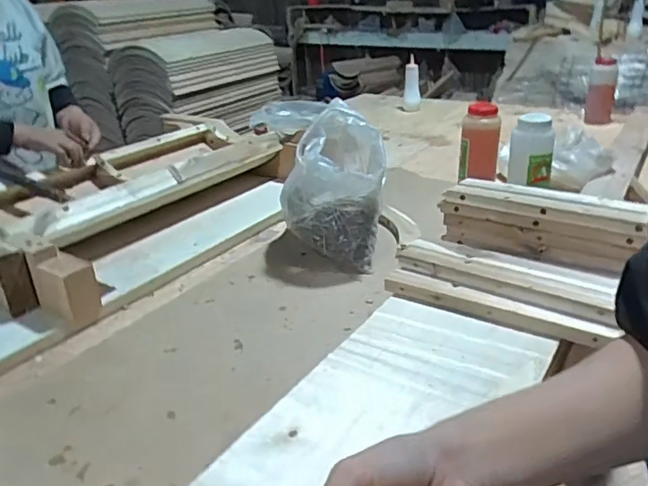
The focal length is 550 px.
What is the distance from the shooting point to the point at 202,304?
2.955 ft

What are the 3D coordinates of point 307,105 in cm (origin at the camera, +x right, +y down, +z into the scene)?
(-4.7, -40.9, 165.2)

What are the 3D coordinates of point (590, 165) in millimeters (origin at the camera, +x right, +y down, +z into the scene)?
(590, -172, 1209)

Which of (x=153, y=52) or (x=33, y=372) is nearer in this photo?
(x=33, y=372)

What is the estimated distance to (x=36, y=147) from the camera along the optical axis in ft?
3.80

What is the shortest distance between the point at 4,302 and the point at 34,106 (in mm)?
572

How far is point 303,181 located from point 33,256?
422 mm

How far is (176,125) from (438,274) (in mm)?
947

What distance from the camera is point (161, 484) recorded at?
1.880 ft

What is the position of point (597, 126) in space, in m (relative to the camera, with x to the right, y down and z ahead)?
(0.887, -0.376, 1.768)

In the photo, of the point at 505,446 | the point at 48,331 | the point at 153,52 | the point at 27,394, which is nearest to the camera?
the point at 505,446

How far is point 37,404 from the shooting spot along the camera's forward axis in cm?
69.8

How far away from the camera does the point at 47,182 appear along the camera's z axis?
1.15 m

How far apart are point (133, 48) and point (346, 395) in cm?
190.6

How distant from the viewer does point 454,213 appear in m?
0.91

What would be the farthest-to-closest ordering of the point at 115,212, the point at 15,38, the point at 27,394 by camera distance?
the point at 15,38, the point at 115,212, the point at 27,394

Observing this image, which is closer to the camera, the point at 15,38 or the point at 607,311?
the point at 607,311

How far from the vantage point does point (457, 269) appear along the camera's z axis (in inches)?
31.59

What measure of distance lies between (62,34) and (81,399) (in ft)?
6.50

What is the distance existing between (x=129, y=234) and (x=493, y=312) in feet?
2.19

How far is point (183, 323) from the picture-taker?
33.23 inches

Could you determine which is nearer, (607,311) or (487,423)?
(487,423)

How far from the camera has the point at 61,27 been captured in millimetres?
2201
